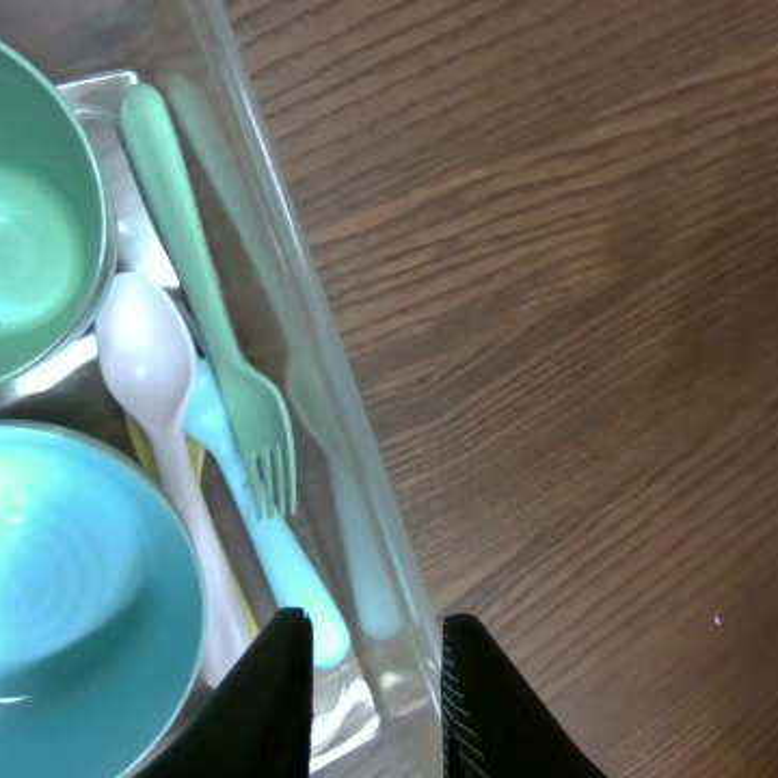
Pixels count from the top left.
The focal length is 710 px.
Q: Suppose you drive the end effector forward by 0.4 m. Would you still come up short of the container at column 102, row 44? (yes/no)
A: no
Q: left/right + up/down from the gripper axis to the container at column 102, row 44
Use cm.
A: left: 10.0 and up: 7.4
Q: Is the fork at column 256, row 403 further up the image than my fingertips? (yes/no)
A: yes
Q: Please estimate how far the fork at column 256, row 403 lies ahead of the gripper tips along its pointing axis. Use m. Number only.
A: 0.174
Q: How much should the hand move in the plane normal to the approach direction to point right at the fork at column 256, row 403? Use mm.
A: left: 48 and down: 53
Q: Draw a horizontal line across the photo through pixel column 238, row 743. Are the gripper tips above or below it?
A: above
